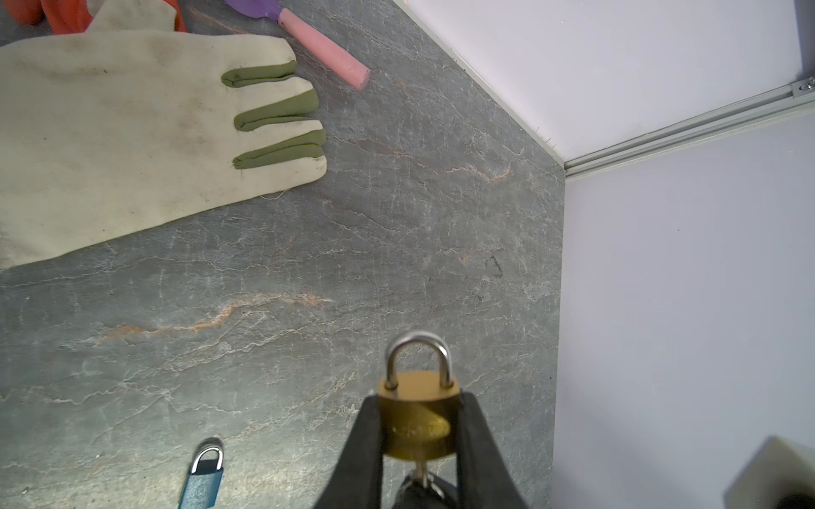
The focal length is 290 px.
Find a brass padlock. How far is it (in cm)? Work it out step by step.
Location: (420, 400)
Edges: (379, 397), (459, 397)
Span in the image = 459 − 379 = 80 px
Physical span ≈ 2.4 cm
Distance from the camera = focal length × physical span / span in the image = 290 × 2.4 / 80 = 8.7 cm
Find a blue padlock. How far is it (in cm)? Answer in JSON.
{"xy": [205, 476], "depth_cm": 23.0}
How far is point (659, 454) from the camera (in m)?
0.47
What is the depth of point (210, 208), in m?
0.25
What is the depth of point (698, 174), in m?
0.54
